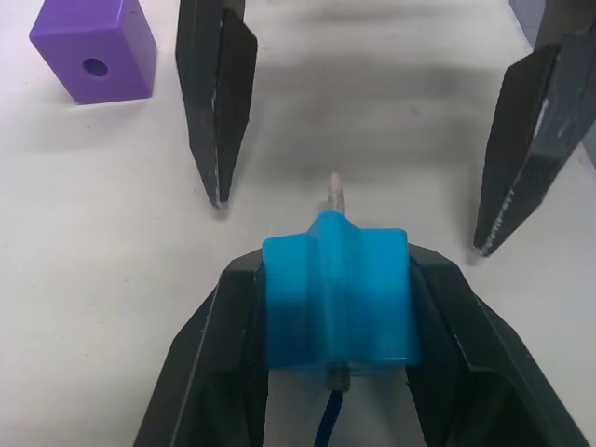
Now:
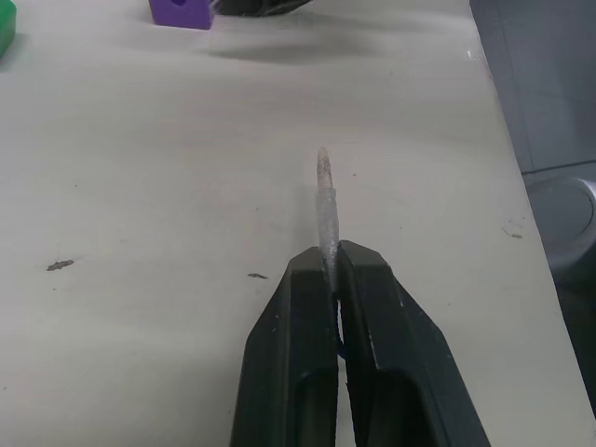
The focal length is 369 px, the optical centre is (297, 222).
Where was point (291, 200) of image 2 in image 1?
hidden
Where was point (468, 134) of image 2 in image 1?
hidden
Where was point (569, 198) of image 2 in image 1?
out of view
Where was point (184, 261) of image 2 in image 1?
out of view
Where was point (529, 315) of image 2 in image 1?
out of view
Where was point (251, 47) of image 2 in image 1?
hidden
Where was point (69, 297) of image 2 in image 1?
out of view
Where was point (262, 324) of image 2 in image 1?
on the gripper
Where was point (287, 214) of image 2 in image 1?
hidden
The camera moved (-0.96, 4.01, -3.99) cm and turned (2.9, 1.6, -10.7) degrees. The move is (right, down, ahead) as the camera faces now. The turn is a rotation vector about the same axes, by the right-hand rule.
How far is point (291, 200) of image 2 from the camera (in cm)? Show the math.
Match in image 1: hidden, so can't triangulate
Depth by eye: about 13.5 cm
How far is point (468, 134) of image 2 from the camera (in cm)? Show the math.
Match in image 1: hidden, so can't triangulate
Depth by eye: about 16.4 cm
